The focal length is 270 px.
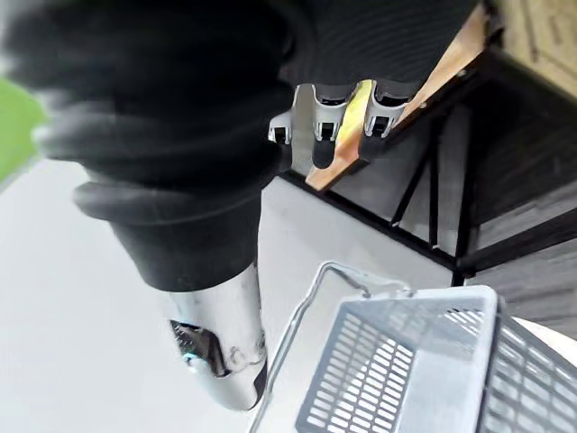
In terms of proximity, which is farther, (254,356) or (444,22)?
(254,356)

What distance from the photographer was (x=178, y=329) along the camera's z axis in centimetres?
8.8

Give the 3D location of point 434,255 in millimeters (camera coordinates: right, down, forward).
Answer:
(586, 116, 1042)

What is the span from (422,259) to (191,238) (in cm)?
114.0

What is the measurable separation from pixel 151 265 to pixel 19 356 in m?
0.897

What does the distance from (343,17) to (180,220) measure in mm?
60

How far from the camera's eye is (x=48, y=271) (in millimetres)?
735

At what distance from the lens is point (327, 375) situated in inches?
20.53

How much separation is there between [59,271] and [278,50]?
926 millimetres

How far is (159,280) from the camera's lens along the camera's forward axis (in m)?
0.079

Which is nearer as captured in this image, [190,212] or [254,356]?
[190,212]

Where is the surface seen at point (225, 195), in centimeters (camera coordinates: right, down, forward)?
(-1.3, -0.7, 6.2)

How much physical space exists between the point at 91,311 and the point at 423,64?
35.07 inches

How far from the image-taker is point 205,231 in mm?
69

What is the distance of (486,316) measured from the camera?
0.269 m

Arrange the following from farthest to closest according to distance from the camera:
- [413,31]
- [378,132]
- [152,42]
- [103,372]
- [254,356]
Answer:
[103,372] → [378,132] → [254,356] → [413,31] → [152,42]

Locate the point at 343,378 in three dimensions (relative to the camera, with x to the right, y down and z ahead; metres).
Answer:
(0.120, 0.297, 0.526)

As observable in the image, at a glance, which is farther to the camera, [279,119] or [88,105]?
[279,119]

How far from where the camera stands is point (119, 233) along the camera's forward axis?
7.2cm

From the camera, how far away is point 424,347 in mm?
530

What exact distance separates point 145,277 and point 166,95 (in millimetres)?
56

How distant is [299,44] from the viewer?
64 millimetres

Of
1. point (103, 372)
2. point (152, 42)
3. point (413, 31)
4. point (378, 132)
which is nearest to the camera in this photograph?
point (152, 42)
